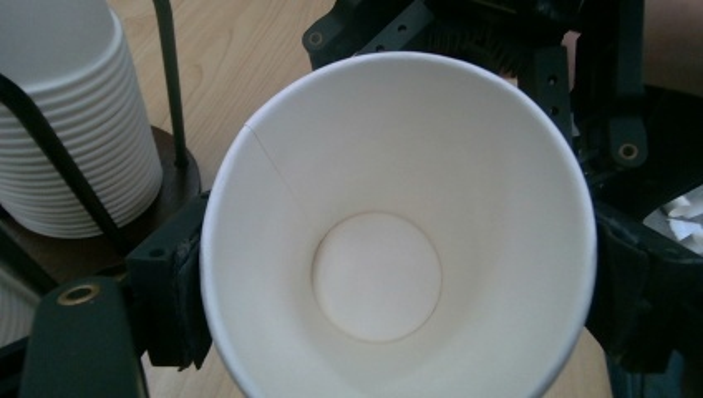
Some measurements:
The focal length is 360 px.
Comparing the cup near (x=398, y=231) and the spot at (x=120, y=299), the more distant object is the cup near (x=398, y=231).
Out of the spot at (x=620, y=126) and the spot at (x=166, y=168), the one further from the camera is the spot at (x=166, y=168).
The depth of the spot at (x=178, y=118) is 19.8 cm.
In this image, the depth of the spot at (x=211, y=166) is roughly 24.7 cm.
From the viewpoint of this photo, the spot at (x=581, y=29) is 11.3 cm away.
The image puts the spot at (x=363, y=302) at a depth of 11.3 cm.
